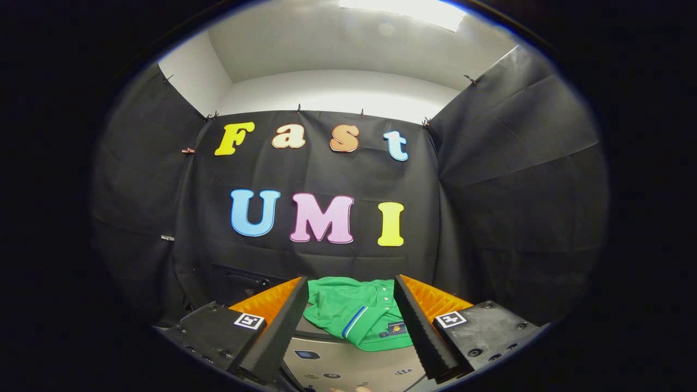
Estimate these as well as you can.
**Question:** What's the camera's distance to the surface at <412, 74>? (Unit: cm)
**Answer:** Looks like 169.7 cm.

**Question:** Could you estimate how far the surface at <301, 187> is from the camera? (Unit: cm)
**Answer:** 100.7 cm from the camera.

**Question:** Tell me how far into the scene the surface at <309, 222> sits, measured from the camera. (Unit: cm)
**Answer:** About 94.9 cm.

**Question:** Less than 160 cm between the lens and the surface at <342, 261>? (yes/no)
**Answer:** yes

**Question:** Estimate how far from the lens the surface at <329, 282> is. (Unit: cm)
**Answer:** It's roughly 41.4 cm from the lens.

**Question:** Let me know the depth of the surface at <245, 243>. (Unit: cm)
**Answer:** 84.6 cm.

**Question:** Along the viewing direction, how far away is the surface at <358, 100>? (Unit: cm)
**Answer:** 144.3 cm or so.

